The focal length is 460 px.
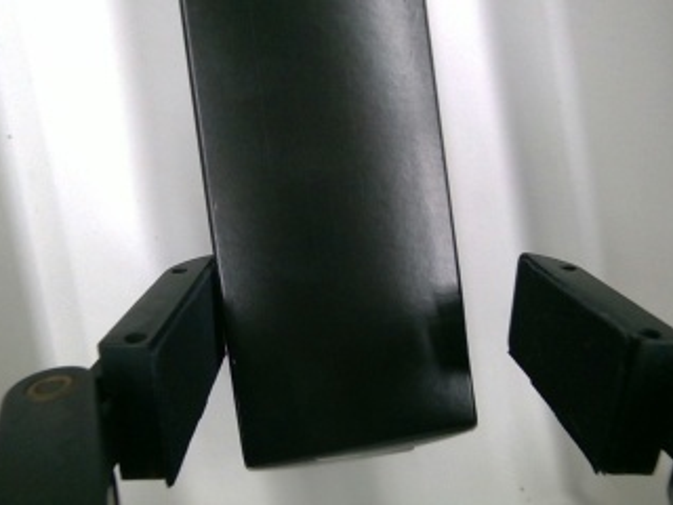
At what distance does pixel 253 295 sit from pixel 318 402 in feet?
0.086

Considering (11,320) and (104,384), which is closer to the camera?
(104,384)

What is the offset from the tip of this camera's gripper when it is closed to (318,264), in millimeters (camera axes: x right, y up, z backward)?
(-11, 4, 23)

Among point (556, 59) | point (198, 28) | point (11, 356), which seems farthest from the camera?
point (556, 59)

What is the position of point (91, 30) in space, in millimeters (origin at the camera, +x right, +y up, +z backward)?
(-73, 66, -135)

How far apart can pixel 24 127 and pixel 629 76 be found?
195 mm

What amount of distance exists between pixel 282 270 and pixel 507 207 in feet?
0.318

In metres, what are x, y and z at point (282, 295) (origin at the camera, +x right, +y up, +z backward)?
(-0.010, -0.008, -0.089)

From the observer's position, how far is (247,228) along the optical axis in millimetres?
83

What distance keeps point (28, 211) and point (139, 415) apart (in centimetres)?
10.2

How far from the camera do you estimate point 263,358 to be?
88mm

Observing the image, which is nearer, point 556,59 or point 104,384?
point 104,384

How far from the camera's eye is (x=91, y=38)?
0.442 feet

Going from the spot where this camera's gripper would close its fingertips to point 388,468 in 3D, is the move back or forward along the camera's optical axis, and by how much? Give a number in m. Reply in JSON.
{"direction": "forward", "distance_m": 0.039}

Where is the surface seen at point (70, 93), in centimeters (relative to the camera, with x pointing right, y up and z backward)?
(-7.9, 4.7, -13.4)

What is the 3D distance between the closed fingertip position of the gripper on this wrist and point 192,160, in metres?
0.068

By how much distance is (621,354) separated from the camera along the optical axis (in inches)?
2.61

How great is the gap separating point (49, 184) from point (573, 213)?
0.552ft

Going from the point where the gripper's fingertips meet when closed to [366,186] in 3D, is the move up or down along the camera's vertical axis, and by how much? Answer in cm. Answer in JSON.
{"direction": "up", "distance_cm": 1.9}

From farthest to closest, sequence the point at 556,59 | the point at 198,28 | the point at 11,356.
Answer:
the point at 556,59
the point at 11,356
the point at 198,28

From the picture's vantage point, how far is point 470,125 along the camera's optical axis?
0.501ft

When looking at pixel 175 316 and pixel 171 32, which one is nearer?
pixel 175 316

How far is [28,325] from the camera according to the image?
13.0 centimetres

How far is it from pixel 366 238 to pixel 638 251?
11.9 cm

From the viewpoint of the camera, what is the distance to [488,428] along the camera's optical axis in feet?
0.514

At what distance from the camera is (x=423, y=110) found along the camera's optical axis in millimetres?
91

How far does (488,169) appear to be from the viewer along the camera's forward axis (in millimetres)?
154
